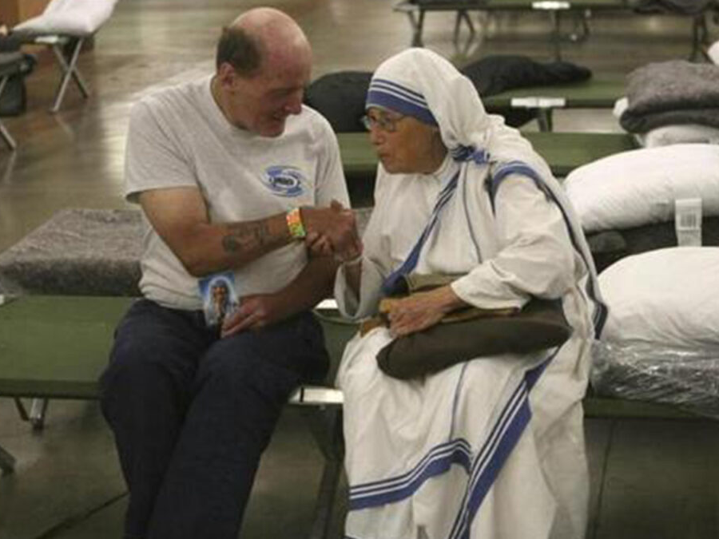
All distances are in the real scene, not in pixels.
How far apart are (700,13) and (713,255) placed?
659 cm

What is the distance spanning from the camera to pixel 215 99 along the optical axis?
10.5 feet

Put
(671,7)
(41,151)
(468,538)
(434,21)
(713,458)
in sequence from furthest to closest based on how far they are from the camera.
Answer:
(434,21)
(671,7)
(41,151)
(713,458)
(468,538)

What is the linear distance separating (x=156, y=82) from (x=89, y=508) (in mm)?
6452

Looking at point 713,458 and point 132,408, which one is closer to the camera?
point 132,408

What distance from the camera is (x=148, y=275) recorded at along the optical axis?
3282 mm

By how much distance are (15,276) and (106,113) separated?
15.9 ft

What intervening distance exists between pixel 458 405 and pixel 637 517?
33.2 inches

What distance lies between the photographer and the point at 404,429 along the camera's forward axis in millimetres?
2883

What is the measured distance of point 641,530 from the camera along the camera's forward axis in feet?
11.3

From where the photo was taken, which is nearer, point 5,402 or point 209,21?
point 5,402

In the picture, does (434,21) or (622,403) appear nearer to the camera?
(622,403)

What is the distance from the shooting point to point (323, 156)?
3.27m

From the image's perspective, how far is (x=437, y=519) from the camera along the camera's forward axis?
282 centimetres

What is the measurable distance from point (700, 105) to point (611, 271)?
1710 mm

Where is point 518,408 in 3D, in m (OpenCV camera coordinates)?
(0.29, 0.25, 2.86)

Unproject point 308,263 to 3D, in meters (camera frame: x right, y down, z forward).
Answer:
(-0.11, -0.01, 3.26)

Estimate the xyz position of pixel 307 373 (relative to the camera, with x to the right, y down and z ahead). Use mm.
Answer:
(-105, 211, 3197)

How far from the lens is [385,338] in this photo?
10.00 feet

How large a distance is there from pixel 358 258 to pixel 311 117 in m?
0.32

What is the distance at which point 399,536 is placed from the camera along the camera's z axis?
2838 millimetres

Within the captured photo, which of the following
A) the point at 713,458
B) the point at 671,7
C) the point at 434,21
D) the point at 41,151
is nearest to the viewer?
the point at 713,458

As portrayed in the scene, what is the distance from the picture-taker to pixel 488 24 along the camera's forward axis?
40.3 feet
